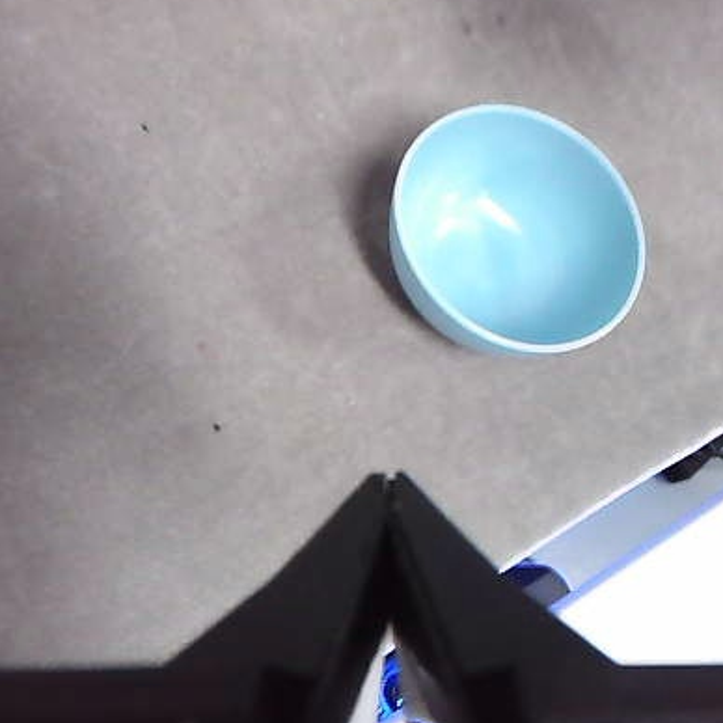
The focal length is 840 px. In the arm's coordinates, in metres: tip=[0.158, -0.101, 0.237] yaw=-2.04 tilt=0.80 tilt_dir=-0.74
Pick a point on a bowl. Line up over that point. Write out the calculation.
Bowl: pixel (518, 226)
Going straight down, the gripper lands at: (229, 635)
Gap right in the picture: about 0.130 m
Gap up in the picture: about 0.193 m
Picture right, in the arm's axes = (cos(yaw), sin(yaw)) = (cos(-2.04), sin(-2.04)) = (-0.452, -0.892)
Picture up, in the arm's axes = (-sin(yaw), cos(yaw)) = (0.892, -0.452)
Move = gap right * picture right + gap up * picture up = 0.130 * (-0.452, -0.892) + 0.193 * (0.892, -0.452) = (0.113, -0.203) m
Target = tip + move = (0.158, -0.101) + (0.113, -0.203) = (0.271, -0.304) m
Distance to move = sqrt(0.113^2 + (-0.203)^2) = 0.232 m
Lined up already (within 0.02 m)? 0.232 >= 0.02, so no
